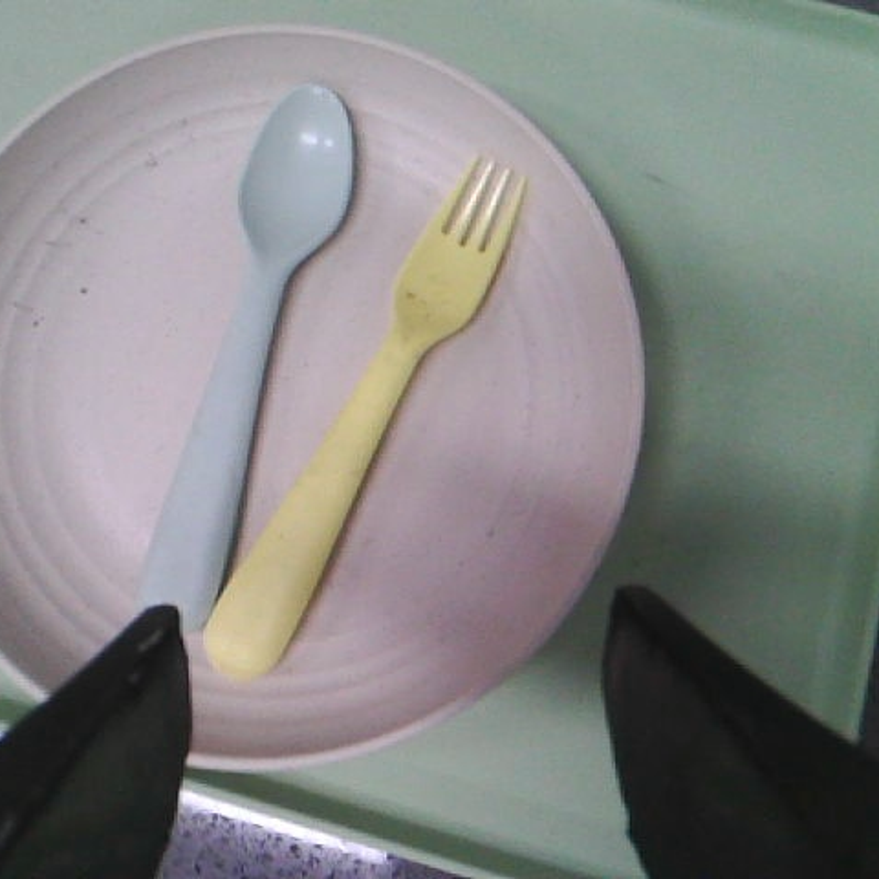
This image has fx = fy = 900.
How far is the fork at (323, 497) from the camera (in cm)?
25.2
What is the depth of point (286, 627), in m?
0.245
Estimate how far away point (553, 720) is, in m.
0.250
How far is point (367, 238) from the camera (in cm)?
27.0
